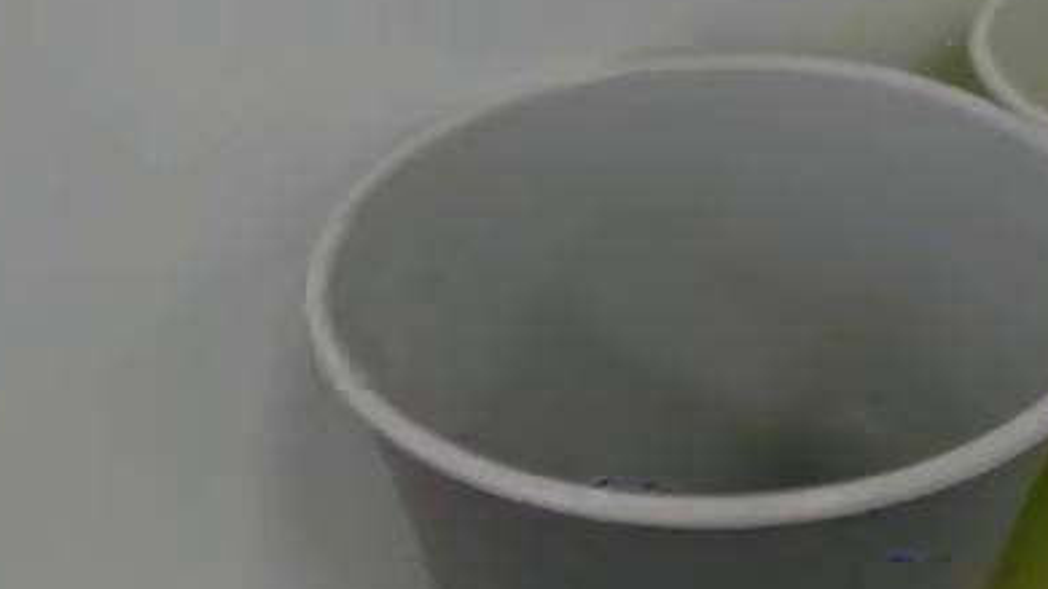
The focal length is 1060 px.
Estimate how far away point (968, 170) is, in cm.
31.0
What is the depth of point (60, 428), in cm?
37.1
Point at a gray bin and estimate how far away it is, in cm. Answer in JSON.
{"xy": [834, 356], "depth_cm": 38.4}
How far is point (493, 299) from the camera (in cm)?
37.7
